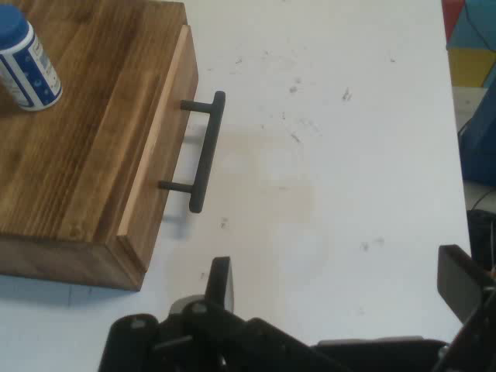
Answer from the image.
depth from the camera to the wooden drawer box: 46.5 cm.
